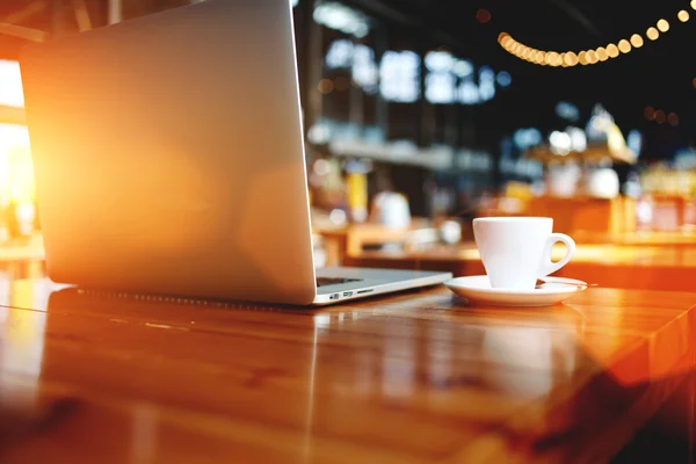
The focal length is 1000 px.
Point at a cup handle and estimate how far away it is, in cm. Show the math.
Position in the image: (548, 253)
Opposite edges: (542, 276), (567, 236)
Size in the image = sqrt((567 - 542)**2 + (276 - 236)**2) = 47 px
Real size ~ 4.3 cm
Depth = focal length * real size / size in the image = 1000 * 4.3 / 47 = 91.5 cm
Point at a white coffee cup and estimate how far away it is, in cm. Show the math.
Position in the image: (519, 249)
Opposite edges: (476, 244), (572, 255)
Size in the image = sqrt((572 - 476)**2 + (255 - 244)**2) = 97 px
Real size ~ 8.6 cm
Depth = focal length * real size / size in the image = 1000 * 8.6 / 97 = 88.7 cm
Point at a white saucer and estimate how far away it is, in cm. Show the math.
Position in the image: (515, 296)
Opposite edges: (444, 283), (586, 288)
Size in the image = sqrt((586 - 444)**2 + (288 - 283)**2) = 142 px
Real size ~ 12.1 cm
Depth = focal length * real size / size in the image = 1000 * 12.1 / 142 = 85.2 cm
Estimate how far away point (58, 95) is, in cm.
92.5
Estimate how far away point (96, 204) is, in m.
0.914
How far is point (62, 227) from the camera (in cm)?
95.2
